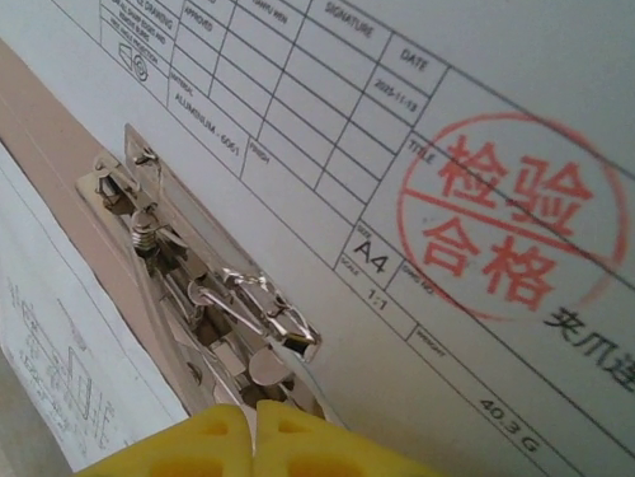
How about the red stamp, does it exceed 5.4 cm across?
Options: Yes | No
No
